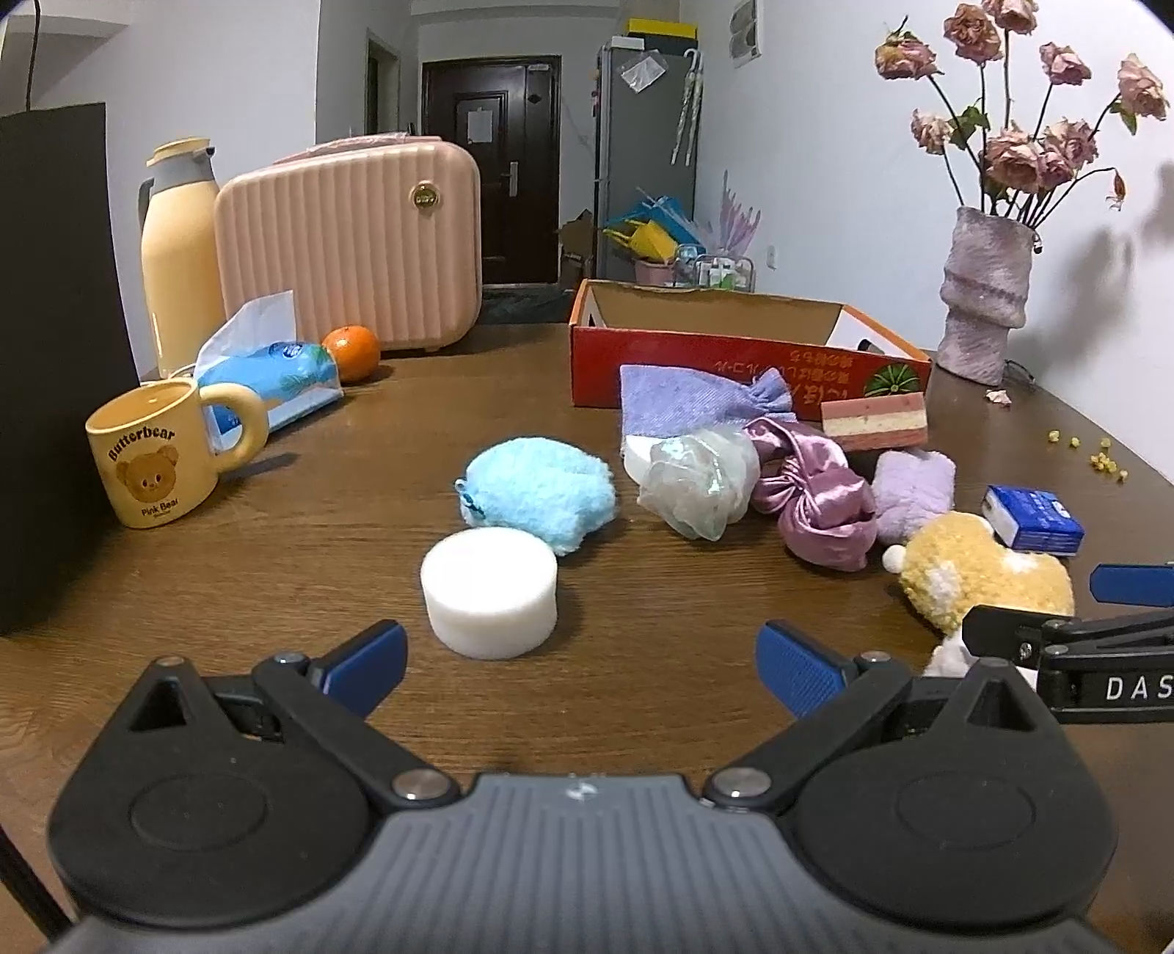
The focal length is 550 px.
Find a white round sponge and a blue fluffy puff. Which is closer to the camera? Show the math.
White round sponge: at (486, 581), depth ≈ 22.7 cm
Blue fluffy puff: at (544, 488), depth ≈ 28.5 cm
Comparison: 22.7 < 28.5
Answer: white round sponge
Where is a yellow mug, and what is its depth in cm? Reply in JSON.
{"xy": [156, 461], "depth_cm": 28.1}
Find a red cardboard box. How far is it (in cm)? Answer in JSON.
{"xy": [829, 349], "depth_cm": 41.4}
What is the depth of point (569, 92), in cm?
376.1
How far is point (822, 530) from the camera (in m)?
0.258
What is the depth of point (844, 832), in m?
0.047
